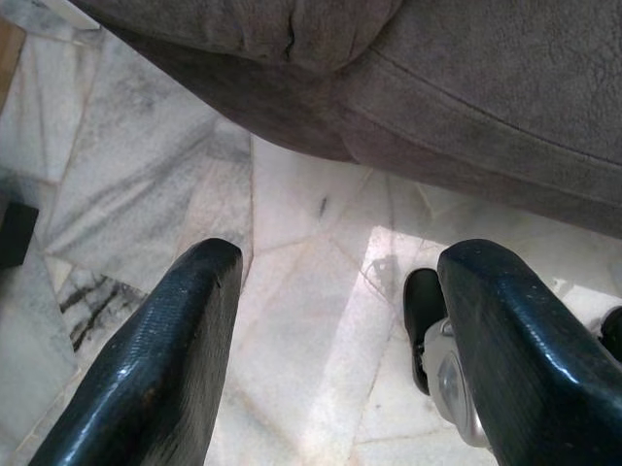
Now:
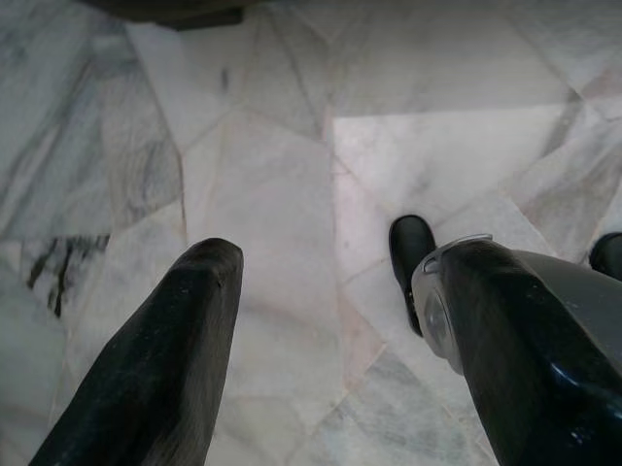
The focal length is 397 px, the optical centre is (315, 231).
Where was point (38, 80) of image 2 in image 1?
[153, 130]
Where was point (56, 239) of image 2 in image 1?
[106, 278]
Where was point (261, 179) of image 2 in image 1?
[321, 310]
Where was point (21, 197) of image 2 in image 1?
[92, 227]
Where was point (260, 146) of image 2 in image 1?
[332, 280]
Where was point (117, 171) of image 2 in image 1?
[189, 243]
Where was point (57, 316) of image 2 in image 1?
[74, 350]
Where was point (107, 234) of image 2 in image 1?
hidden
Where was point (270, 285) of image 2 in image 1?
[290, 413]
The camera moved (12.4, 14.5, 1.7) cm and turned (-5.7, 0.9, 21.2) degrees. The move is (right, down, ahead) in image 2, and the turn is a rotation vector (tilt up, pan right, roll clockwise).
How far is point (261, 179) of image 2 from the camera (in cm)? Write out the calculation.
Match in image 1: (321, 310)
Lens distortion: small
Without the rotation = (321, 310) rotated by (5.7, -0.9, -21.2) degrees = (335, 264)
Shift in y = 264 − 179 = 85 px
Pixels from centre = 264 − 231 = 33 px
Depth = (focal length × move down − pixels from centre × move ahead) ÷ shift = (397 × 14.5 − 33 × 1.7) ÷ 85 = (5756.5 − 56.1) ÷ 85 = 5700.4 ÷ 85 = 67.1 cm
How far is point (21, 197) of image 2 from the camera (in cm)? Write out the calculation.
Match in image 1: (92, 227)
Lens distortion: small
Without the rotation = (92, 227) rotated by (5.7, -0.9, -21.2) degrees = (91, 271)
Shift in y = 271 − 197 = 74 px
Pixels from centre = 271 − 231 = 40 px
Depth = (focal length × move down − pixels from centre × move ahead) ÷ shift = (397 × 14.5 − 40 × 1.7) ÷ 74 = (5756.5 − 68) ÷ 74 = 5688.5 ÷ 74 = 76.9 cm
